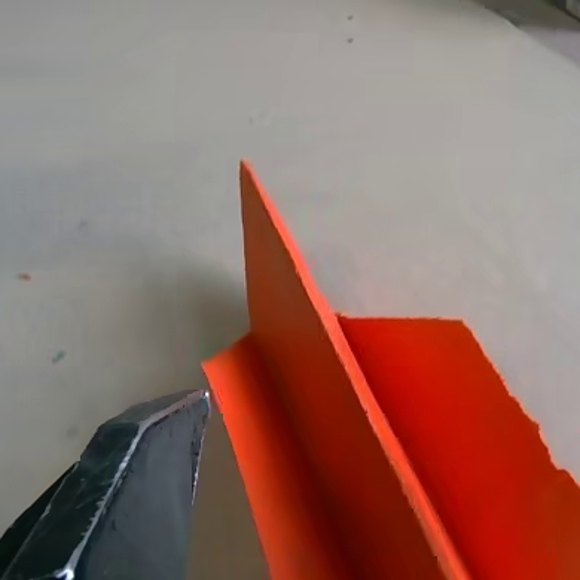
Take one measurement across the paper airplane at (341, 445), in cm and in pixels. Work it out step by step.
Real size: about 6.4 cm
Opposite edges: (253, 509), (479, 347)
Apparent size = sqrt((479 - 253)^2 + (509 - 347)^2) = 278 px
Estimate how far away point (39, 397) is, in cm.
16.6
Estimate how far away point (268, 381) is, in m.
0.16
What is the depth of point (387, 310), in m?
0.19
